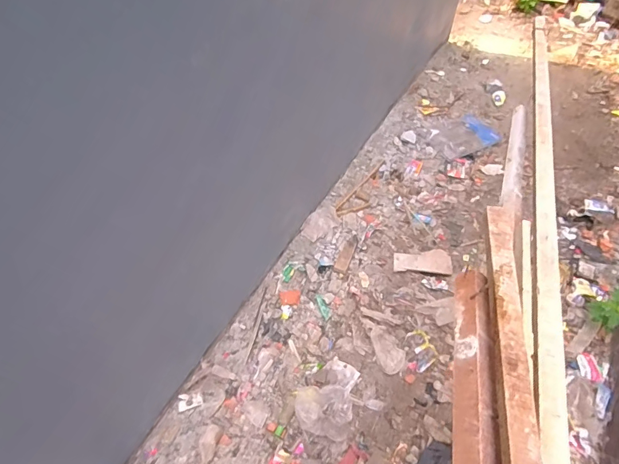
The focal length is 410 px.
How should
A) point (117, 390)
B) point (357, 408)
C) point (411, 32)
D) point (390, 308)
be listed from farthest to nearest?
point (411, 32)
point (390, 308)
point (357, 408)
point (117, 390)

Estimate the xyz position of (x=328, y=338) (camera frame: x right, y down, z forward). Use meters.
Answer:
(0.068, 0.371, 1.447)

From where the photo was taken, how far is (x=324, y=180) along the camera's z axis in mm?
1730

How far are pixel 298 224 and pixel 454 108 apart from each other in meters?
1.20

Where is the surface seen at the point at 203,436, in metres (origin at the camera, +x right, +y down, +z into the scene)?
(-0.309, 0.599, 1.241)

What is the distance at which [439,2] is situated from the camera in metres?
2.09

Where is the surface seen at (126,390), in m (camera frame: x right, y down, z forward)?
(-0.451, 0.392, 1.043)

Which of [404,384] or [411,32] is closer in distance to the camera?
[404,384]

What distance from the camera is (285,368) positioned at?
4.556ft

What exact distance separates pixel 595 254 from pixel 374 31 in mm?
1263

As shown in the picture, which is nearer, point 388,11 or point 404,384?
point 404,384

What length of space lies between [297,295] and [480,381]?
42.21 inches

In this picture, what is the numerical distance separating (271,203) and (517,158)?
31.36 inches

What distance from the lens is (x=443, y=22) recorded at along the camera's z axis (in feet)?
7.53

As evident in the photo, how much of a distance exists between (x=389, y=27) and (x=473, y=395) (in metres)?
1.67

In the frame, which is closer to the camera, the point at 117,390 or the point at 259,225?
the point at 117,390

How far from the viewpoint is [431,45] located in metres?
2.33

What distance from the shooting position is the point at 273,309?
1.50 metres

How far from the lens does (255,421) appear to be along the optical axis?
1296mm

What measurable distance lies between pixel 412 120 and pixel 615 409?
57.59 inches

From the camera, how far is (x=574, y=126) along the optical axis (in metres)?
2.08

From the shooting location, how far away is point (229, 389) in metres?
1.34

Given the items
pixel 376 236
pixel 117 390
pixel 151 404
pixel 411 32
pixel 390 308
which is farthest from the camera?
pixel 411 32
